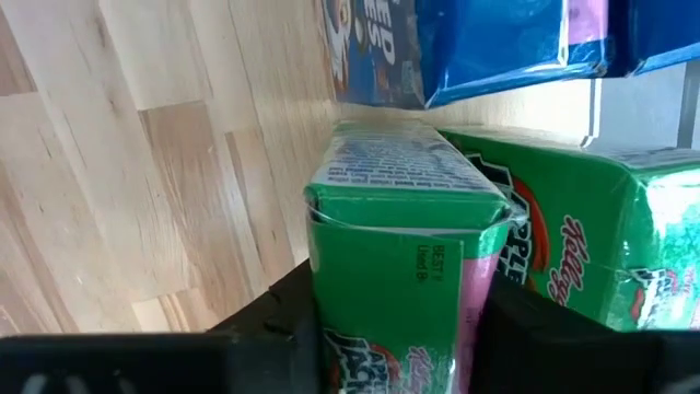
How far into the scene is the blue box located at <480, 44>, counting from the camera (cm)? No need to be exact. Use a full sentence.

By my estimate, the blue box located at <480, 44> is 7 centimeters from the camera.

Is the surface at <190, 296> less than 10 centimeters from the camera? Answer yes or no.

No

What is the distance between the camera and the surface at <102, 140> (cm)? No need to be exact. Use a full sentence.

The surface at <102, 140> has a depth from the camera of 21 centimeters.

When you look at this picture and think about how far things are from the camera, which would you say is nearer, the surface at <617, 287> or the surface at <201, 220>? Use a full sentence.

In the comparison between the surface at <617, 287> and the surface at <201, 220>, the closer to the camera is the surface at <617, 287>.

What's the distance to the surface at <90, 322> from the camera position (cm)? No need to be exact. Use a full sentence.

The depth of the surface at <90, 322> is 23 centimeters.

Given 10 centimeters, is the surface at <88, 88> nearer the camera than that? Answer yes or no.

No

